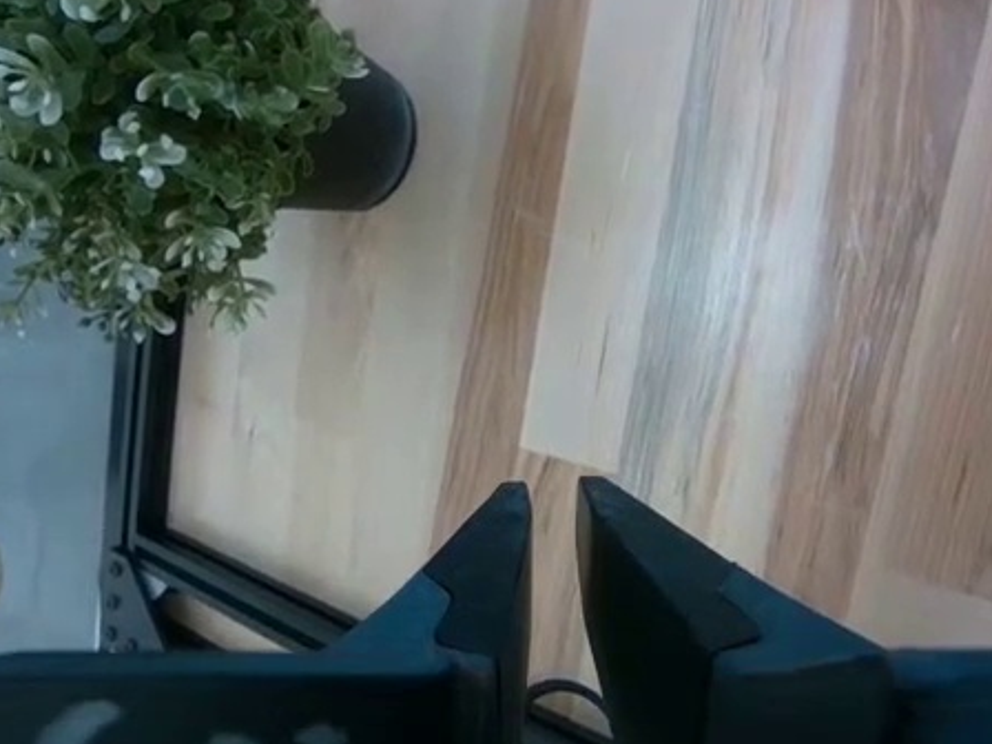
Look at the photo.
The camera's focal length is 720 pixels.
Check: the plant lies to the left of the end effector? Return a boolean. true
